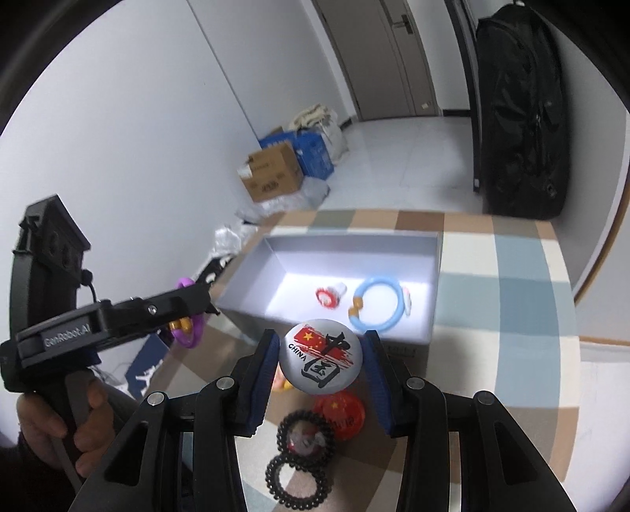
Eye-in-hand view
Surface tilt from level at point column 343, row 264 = 86°
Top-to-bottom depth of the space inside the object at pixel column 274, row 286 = 5.9 centimetres
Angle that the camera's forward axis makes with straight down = 51°
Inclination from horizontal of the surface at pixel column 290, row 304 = 2°
